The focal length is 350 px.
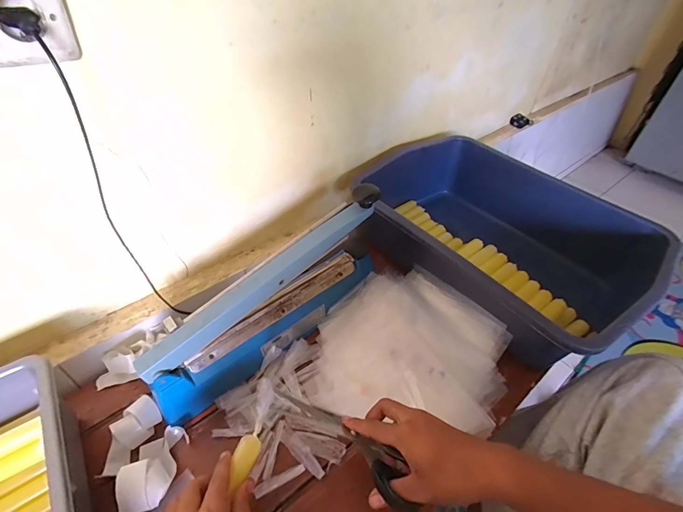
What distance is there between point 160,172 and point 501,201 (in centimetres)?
69.7

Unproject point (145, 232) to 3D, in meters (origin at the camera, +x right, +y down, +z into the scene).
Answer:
(-0.304, -0.037, 0.545)

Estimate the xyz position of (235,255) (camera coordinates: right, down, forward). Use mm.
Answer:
(-202, -1, 669)

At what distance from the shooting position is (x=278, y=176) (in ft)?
2.134

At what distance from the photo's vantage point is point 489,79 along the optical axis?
913 millimetres

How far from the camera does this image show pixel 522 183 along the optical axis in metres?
0.760

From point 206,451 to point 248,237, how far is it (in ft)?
1.179

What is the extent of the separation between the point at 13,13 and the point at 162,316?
41.6 centimetres

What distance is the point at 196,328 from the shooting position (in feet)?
1.484

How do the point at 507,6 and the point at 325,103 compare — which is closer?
the point at 325,103

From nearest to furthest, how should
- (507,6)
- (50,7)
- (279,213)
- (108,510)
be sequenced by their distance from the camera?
1. (50,7)
2. (108,510)
3. (279,213)
4. (507,6)

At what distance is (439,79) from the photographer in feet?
2.628

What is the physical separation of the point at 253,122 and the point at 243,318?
310 mm

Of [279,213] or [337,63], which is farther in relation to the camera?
[279,213]

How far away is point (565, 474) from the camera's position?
354mm

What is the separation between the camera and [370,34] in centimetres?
60.7

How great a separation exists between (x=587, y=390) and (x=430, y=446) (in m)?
0.321

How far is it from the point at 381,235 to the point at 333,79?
1.059ft

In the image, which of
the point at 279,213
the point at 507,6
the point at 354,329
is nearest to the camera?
the point at 354,329

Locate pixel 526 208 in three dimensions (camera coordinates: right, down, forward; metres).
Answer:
(0.405, -0.104, 0.766)

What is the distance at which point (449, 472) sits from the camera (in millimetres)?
338

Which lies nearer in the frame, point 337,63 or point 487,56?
point 337,63

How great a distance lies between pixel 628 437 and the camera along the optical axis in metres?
0.439
